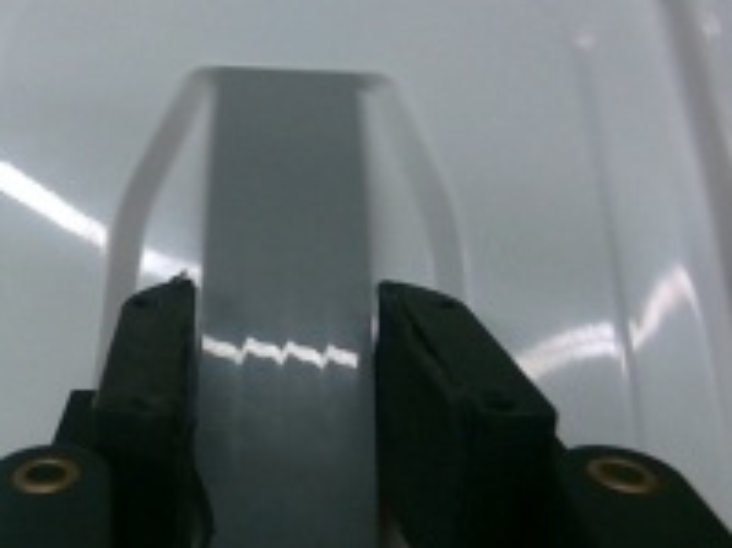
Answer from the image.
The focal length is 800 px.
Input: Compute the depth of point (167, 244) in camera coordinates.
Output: 11.5cm
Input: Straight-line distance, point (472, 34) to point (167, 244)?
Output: 7.1cm
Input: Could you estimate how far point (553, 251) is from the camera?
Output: 13.6cm
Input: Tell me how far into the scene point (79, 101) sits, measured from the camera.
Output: 13.4cm
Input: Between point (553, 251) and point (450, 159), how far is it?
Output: 2.3cm
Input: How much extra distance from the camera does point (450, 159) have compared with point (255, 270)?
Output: 3.8cm
